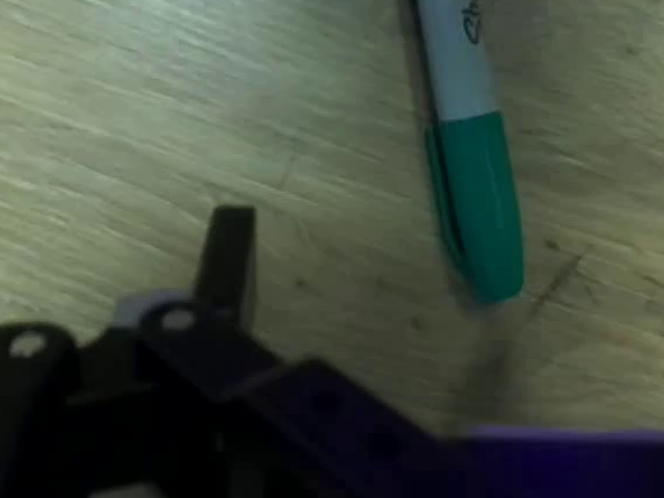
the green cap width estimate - 2.2 centimeters
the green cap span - 5.3 centimeters
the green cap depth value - 23.5 centimeters
